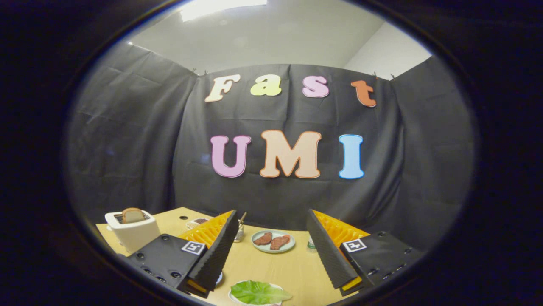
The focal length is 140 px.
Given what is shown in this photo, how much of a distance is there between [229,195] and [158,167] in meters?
0.59

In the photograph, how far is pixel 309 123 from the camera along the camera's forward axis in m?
0.84

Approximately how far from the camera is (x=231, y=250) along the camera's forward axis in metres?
0.44

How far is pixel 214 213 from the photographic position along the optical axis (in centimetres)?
82.6

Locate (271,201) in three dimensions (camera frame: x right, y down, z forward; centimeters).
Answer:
(-2.5, 29.5, 80.4)

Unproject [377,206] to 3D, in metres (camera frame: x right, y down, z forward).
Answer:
(0.712, 0.382, 0.721)

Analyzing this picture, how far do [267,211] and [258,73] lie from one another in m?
1.19

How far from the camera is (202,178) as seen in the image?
859 millimetres

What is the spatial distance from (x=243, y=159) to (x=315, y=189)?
48.5 cm

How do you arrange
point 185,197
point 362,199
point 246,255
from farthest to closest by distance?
1. point 185,197
2. point 362,199
3. point 246,255

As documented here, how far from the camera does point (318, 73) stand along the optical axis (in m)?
0.91

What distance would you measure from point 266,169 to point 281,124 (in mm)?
333

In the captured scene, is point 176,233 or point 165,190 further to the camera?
point 165,190

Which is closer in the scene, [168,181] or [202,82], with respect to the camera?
[168,181]

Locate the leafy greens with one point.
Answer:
[258, 292]

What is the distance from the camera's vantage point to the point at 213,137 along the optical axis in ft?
2.91

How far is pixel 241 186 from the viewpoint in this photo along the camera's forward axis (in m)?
0.83

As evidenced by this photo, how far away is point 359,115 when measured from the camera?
2.724ft

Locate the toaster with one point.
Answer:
(133,233)
